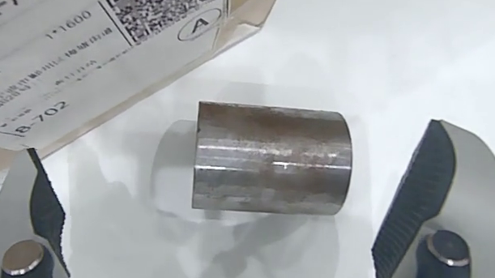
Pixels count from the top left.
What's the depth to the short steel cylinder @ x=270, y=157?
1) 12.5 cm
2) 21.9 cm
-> 1)
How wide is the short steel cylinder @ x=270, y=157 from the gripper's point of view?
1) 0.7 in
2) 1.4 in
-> 2)
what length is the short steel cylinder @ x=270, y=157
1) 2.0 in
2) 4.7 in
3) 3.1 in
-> 1)
